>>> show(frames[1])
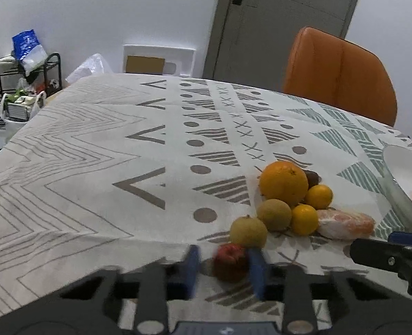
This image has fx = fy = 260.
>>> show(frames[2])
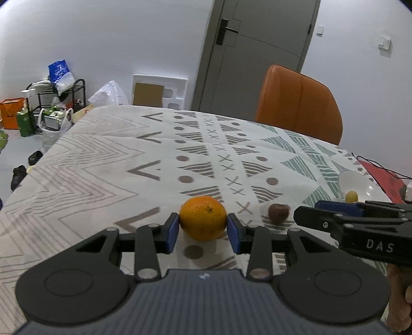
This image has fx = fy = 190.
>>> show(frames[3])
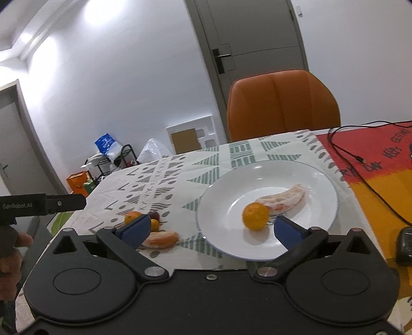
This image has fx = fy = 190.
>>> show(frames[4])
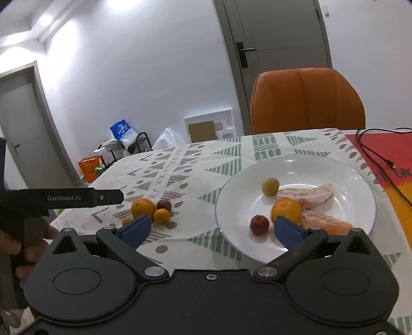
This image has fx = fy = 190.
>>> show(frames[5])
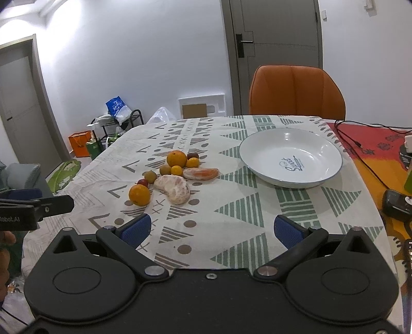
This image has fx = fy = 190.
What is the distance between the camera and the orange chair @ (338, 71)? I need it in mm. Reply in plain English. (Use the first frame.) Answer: The estimated depth of the orange chair @ (338, 71) from the camera is 712 mm.
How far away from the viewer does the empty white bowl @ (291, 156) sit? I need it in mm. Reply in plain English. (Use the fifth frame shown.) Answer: Measured from the camera, the empty white bowl @ (291, 156) is 388 mm away.
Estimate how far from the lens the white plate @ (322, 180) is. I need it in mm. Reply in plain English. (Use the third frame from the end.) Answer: The white plate @ (322, 180) sits 263 mm from the camera.
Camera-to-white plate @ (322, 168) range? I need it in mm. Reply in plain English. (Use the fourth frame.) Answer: The estimated depth of the white plate @ (322, 168) from the camera is 264 mm.
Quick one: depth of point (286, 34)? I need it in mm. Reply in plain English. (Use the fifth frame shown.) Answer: The camera is separated from point (286, 34) by 1308 mm.
